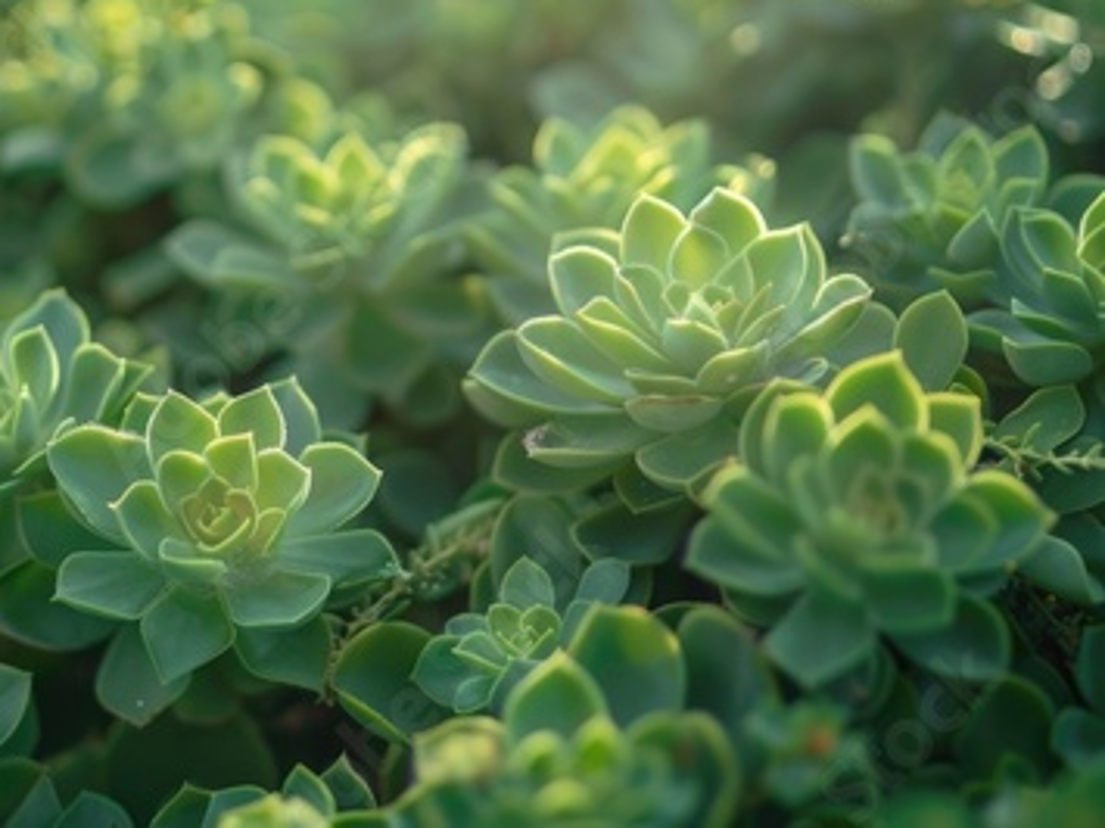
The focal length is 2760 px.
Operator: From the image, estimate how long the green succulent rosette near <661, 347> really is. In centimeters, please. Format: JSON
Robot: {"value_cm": 7.3}
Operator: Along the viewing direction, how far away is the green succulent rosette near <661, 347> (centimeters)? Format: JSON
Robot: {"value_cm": 52.0}
